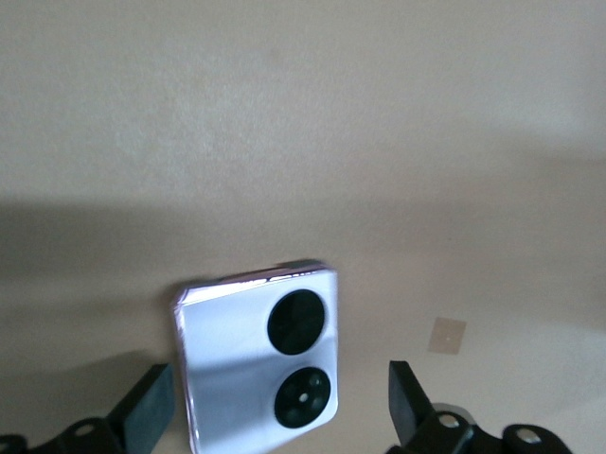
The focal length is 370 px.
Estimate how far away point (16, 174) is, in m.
0.137
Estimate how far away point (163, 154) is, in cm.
15.7
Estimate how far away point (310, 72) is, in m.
0.180
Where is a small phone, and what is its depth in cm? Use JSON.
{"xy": [258, 330], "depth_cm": 17.8}
